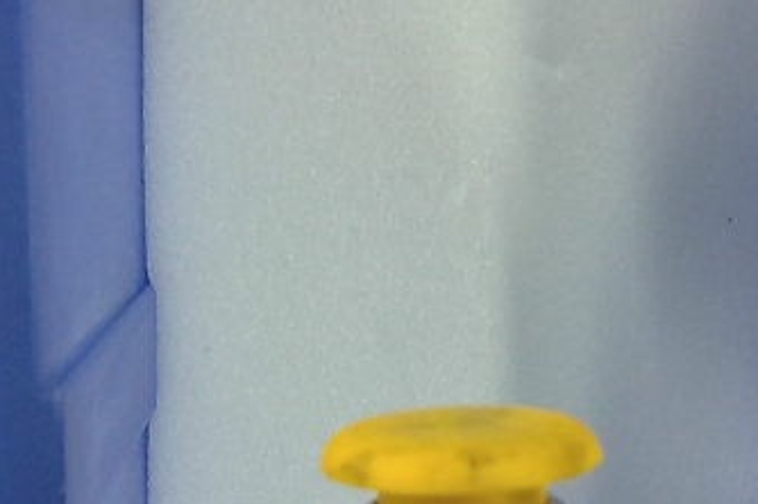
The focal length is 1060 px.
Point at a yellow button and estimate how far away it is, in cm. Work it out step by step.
Position in the image: (464, 473)
Edges: (327, 472), (582, 472)
Size in pixels = 582 - 327 = 255 px
Actual size ~ 3.8 cm
Depth = focal length * actual size / size in pixels = 1060 * 3.8 / 255 = 15.8 cm
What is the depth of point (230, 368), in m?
0.28
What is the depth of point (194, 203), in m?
0.27
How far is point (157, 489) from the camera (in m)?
0.28
